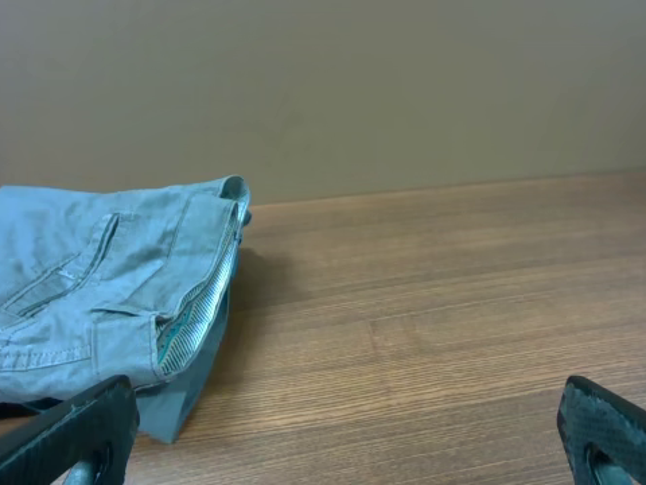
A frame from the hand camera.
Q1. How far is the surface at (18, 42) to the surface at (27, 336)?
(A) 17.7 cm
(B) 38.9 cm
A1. (B)

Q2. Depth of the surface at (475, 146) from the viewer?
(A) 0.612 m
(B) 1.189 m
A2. (A)

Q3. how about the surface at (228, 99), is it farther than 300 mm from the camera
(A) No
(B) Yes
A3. (B)

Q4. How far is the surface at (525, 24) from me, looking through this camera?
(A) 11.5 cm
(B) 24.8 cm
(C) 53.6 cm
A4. (C)

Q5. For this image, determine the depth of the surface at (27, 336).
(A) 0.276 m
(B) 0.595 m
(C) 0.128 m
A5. (A)

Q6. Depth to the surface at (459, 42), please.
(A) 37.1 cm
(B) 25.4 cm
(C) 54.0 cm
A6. (C)

